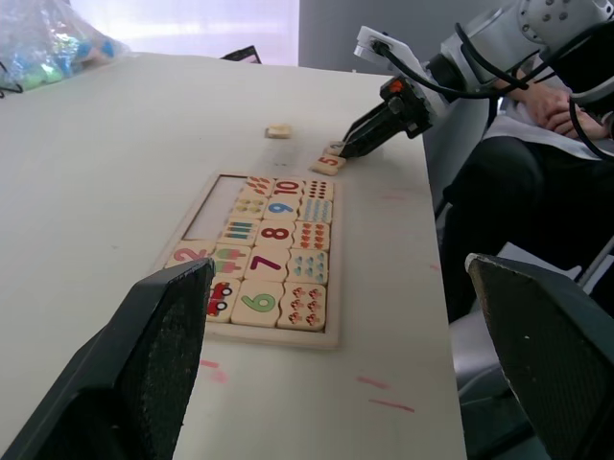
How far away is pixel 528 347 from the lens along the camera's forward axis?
0.077 m

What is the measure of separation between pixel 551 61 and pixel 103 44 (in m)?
0.719

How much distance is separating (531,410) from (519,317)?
19 mm

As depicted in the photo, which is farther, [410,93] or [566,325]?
[410,93]

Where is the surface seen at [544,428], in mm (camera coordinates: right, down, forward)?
(46, 39, 72)

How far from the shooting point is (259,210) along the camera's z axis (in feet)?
1.053

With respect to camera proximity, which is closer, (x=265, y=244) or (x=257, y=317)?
(x=257, y=317)

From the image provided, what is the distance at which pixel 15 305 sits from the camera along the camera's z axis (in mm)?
226

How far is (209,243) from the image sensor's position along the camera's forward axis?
28.0cm

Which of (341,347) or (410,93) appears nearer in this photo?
(341,347)

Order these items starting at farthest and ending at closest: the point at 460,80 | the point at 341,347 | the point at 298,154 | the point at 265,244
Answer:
1. the point at 298,154
2. the point at 460,80
3. the point at 265,244
4. the point at 341,347

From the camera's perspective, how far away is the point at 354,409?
7.36 inches

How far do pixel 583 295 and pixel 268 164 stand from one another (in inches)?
14.05

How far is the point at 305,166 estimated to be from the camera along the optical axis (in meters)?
0.406

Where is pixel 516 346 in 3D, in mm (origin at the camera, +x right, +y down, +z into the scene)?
(45, 25, 81)

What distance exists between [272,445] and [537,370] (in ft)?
0.440

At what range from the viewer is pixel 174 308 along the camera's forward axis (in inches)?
2.93

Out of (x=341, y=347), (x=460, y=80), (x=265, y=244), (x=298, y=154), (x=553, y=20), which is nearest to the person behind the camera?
(x=341, y=347)

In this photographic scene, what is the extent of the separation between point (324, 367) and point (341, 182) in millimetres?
216

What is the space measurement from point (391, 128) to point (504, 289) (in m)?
0.349

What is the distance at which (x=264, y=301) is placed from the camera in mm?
235

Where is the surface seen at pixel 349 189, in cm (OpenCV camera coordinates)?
(4.2, -4.0, 37.1)

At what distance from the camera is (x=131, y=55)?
0.765 meters
